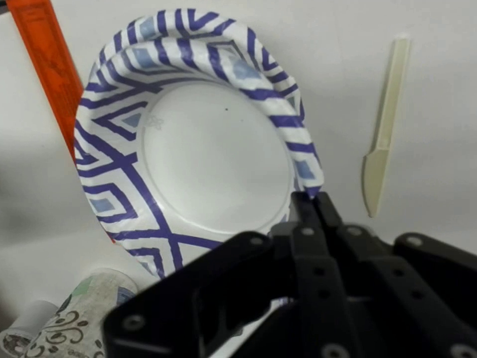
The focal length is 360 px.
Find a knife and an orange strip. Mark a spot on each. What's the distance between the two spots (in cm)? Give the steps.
Knife: pixel (374, 165), depth ~ 29.8 cm
Orange strip: pixel (58, 65), depth ~ 27.2 cm
Offset across the image ~ 25.6 cm
Depth offset = 29.8 - 27.2 = 2.6 cm
Straight-line distance = sqrt(offset across the image**2 + depth offset**2) = sqrt(25.6**2 + 2.6**2) = 25.7 cm
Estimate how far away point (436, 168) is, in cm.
29.5
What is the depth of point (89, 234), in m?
0.361
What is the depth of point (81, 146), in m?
0.201
